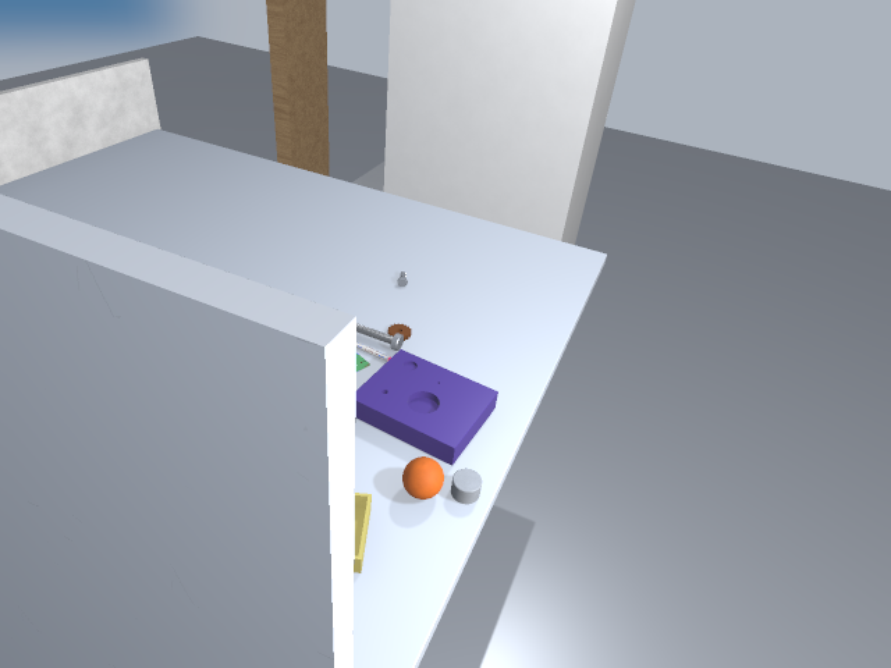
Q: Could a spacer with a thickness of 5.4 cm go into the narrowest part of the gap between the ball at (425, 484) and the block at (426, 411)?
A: no
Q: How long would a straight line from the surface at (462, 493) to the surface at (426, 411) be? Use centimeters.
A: about 16.0 cm
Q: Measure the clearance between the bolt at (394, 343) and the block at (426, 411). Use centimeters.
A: about 3.2 cm
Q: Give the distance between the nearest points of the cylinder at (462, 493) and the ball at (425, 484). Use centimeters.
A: about 1.2 cm
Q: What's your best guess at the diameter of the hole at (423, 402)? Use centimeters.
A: about 5.0 cm
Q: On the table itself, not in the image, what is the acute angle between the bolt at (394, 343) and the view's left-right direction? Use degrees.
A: about 24°
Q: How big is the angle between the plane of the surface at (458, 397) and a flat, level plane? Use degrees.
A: about 0°
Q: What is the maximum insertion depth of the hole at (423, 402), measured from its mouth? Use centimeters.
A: about 1.3 cm
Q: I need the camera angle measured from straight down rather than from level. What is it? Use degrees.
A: about 53°
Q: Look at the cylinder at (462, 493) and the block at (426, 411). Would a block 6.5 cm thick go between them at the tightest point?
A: no
